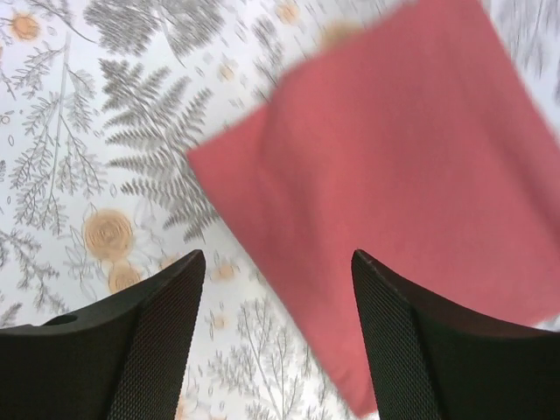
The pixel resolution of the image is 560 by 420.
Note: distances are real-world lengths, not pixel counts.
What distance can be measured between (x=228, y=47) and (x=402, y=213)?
18.2cm

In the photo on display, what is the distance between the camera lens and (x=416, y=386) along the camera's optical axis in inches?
3.09

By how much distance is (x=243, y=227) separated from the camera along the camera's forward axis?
0.248 metres

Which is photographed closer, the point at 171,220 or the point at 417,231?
the point at 417,231

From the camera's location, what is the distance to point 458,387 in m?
0.061

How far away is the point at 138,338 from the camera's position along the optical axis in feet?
0.267

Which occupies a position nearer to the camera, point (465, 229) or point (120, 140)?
point (465, 229)

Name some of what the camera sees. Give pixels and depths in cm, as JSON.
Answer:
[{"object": "rose-red t-shirt", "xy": [411, 193], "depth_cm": 24.4}]

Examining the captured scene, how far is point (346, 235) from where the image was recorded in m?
0.240

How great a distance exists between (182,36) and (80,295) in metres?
0.222

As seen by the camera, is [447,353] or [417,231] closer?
[447,353]

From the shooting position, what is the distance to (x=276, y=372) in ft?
0.913

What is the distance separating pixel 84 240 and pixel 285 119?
0.186 metres

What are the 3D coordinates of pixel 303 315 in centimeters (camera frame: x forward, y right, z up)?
(24.7, 1.6, -7.3)

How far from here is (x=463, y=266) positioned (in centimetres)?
24.5

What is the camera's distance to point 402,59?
9.35 inches

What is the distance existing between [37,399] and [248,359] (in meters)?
0.242

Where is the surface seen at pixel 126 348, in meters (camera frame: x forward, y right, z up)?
(0.076, -0.034, -0.030)
